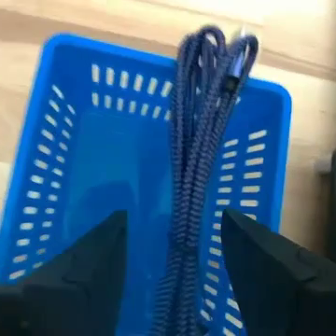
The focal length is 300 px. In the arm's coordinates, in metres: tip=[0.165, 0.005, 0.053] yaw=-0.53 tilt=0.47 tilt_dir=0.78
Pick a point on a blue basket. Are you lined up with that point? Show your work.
Blue basket: at (67, 186)
Going straight down, the gripper lands at: (151, 212)
Error right in the picture ~ -0.049 m
Error up in the picture ~ 0.014 m
Picture right, in the arm's axes = (cos(yaw), sin(yaw)) = (cos(-0.53), sin(-0.53)) = (0.863, -0.506)
Picture up, in the arm's axes = (-sin(yaw), cos(yaw)) = (0.506, 0.863)
Move = error right * picture right + error up * picture up = -0.049 * (0.863, -0.506) + 0.014 * (0.506, 0.863) = (-0.035, 0.037) m
New position = tip + move = (0.165, 0.005) + (-0.035, 0.037) = (0.130, 0.042) m
Length of the move = sqrt((-0.035)**2 + 0.037**2) = 0.051 m
Lined up (within 0.02 m)? 0.051 >= 0.02, so no
